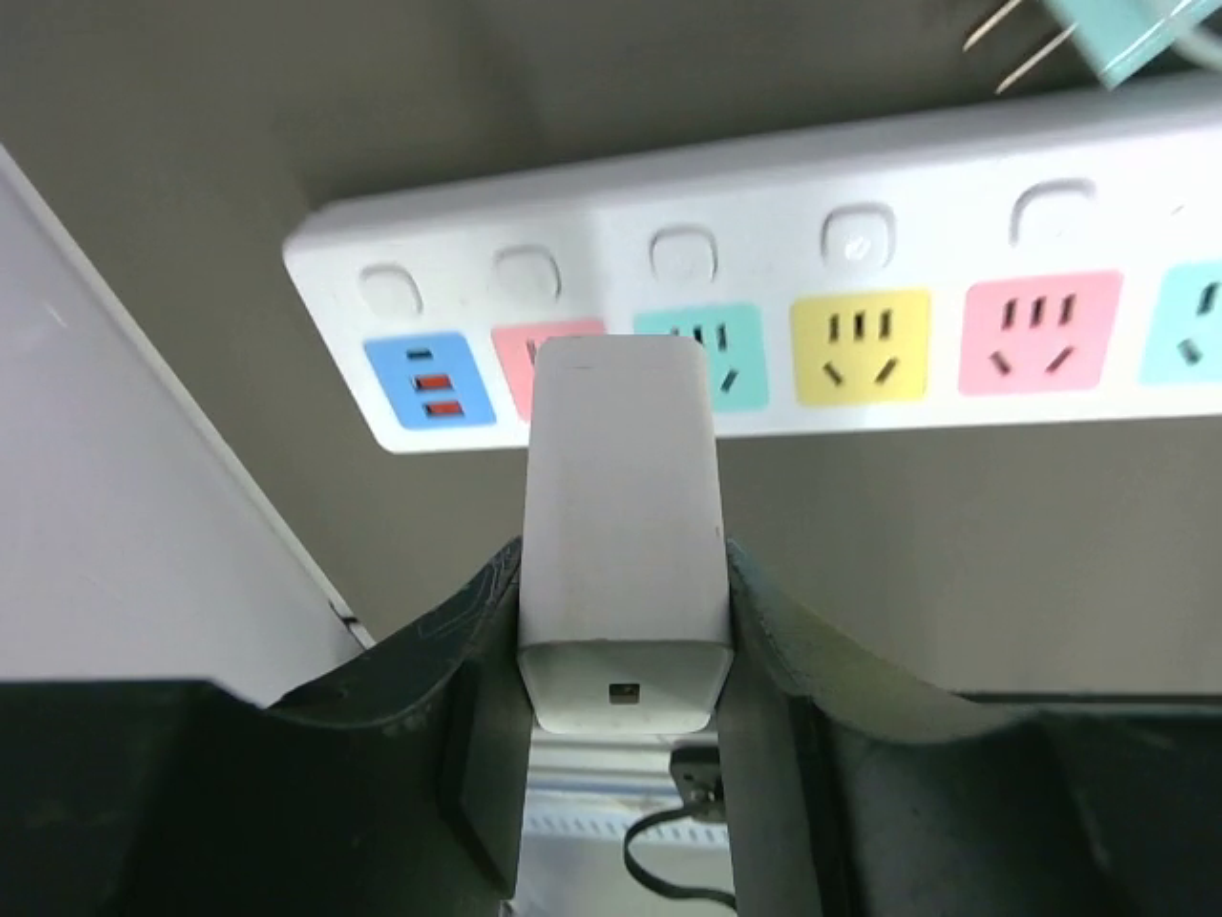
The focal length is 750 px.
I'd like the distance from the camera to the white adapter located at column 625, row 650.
10.4 cm
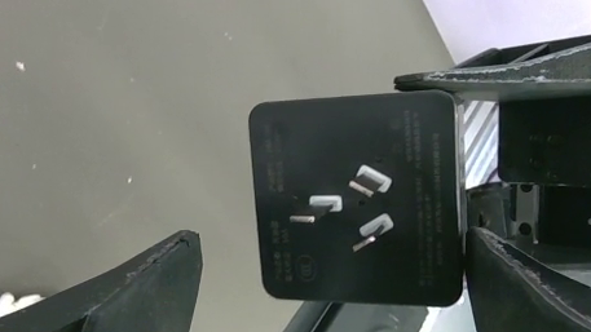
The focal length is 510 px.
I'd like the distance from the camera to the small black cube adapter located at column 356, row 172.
14.0 cm
